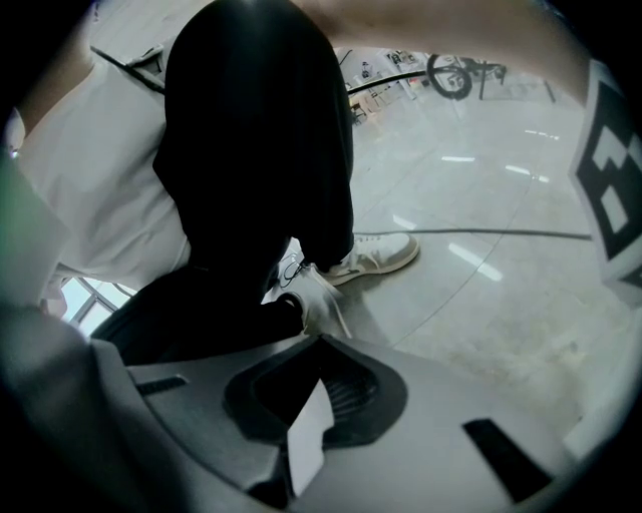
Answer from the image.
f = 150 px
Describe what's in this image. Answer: A fisheye view of a person in a white top, black pants and light sneakers on a shiny pale floor, with part of a grey device in the foreground and a black-and-white marker at the right edge.
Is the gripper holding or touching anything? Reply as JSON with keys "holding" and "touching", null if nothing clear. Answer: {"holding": null, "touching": null}
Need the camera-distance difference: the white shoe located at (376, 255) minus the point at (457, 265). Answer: Looks like 9.6 centimetres.
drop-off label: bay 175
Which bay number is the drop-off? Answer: The drop-off is bay 175.
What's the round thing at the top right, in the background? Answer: It's a wheel with a dark tire, seemingly part of a bike.
